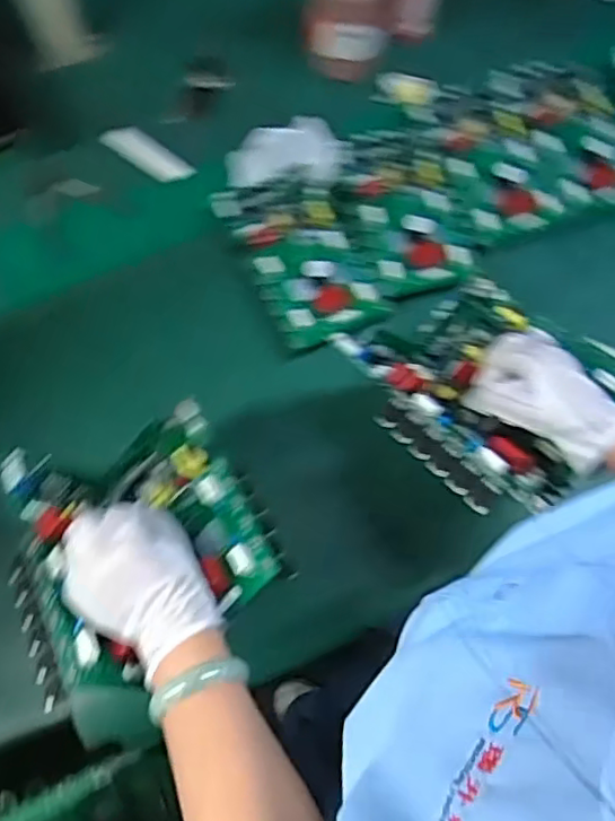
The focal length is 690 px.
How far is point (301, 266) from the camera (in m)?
0.802
